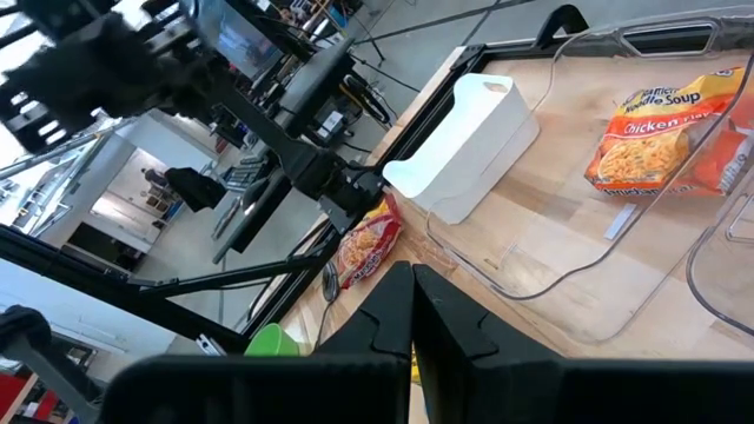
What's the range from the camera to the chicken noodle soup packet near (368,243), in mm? Looks like 581 millimetres.
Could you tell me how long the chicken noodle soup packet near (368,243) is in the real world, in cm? My estimate is 14 centimetres.
